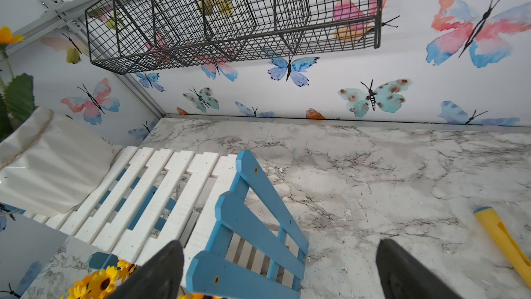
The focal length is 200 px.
Prompt: Align with the yellow scoop: left or right?
Response: right

Prompt: Along the gripper's pointing direction, how far is the fingertip plane from the yellow scoop? Answer in mm. Number only.
Response: 166

